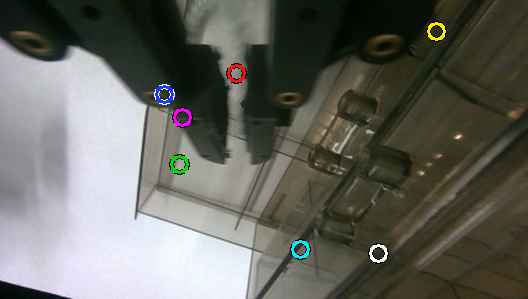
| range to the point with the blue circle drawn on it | 7 centimeters |
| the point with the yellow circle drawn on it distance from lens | 7 centimeters |
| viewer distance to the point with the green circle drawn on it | 19 centimeters |
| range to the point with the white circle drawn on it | 7 centimeters |
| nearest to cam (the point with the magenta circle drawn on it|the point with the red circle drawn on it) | the point with the magenta circle drawn on it |
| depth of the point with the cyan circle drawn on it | 12 centimeters |
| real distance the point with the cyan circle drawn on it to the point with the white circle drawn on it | 5 centimeters |
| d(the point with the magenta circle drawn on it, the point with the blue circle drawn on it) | 1 centimeter |
